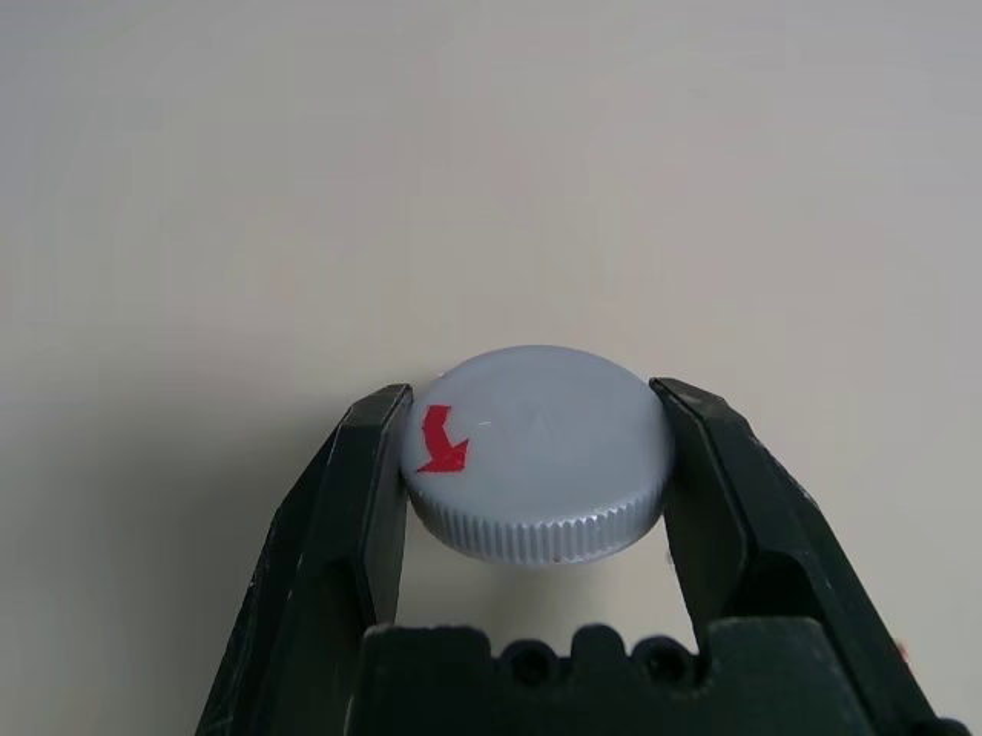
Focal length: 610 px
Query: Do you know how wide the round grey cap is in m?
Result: 0.047 m
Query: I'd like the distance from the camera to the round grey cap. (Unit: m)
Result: 0.103 m
